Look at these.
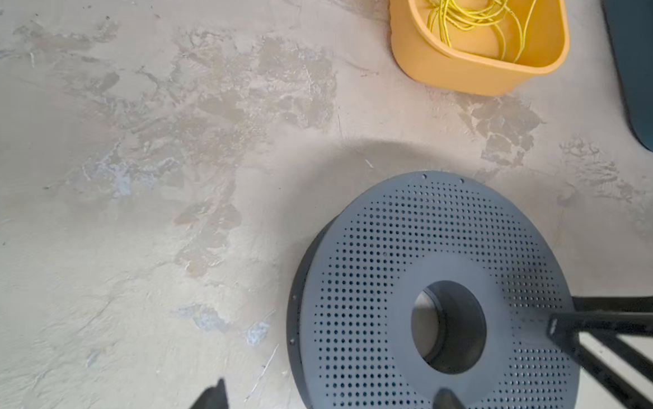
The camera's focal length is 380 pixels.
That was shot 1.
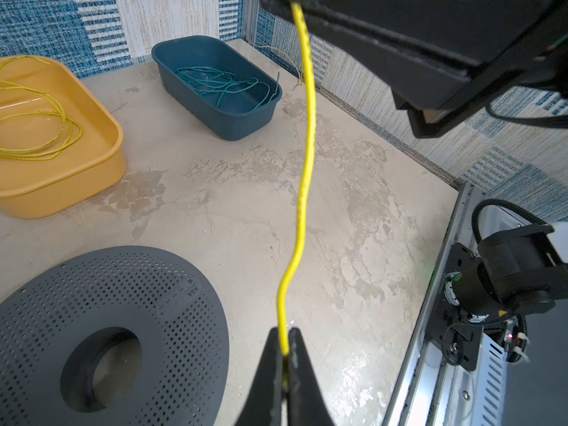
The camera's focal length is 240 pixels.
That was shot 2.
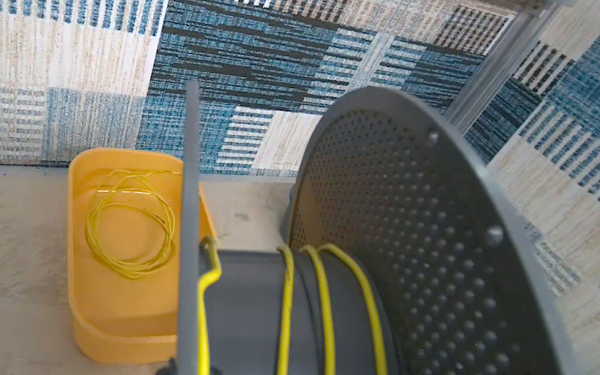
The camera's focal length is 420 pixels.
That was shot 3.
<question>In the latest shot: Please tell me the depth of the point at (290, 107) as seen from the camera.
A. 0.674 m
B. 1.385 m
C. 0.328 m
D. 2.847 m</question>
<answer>A.</answer>
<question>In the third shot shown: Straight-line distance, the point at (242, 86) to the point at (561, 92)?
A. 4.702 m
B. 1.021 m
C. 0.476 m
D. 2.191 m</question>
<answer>C.</answer>
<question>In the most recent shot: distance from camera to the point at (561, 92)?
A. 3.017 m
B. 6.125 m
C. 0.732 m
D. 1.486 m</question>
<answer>C.</answer>
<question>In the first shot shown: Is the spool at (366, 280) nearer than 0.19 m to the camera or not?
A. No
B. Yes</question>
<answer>A.</answer>
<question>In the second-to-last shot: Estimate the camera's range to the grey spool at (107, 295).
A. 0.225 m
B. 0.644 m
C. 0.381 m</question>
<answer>A.</answer>
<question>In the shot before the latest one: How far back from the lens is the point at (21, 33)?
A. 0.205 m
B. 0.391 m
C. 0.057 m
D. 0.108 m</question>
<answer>B.</answer>
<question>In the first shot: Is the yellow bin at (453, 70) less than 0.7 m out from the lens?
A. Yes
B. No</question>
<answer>A.</answer>
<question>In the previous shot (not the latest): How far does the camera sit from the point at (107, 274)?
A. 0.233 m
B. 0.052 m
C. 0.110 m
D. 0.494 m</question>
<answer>A.</answer>
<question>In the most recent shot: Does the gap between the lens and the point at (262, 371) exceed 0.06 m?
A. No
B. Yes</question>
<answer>B.</answer>
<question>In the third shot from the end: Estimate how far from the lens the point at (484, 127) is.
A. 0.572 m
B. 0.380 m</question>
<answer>B.</answer>
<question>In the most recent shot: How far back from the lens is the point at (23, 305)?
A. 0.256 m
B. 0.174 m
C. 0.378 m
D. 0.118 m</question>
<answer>C.</answer>
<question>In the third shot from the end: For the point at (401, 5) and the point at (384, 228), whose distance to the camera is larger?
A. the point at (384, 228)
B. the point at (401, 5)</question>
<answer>B.</answer>
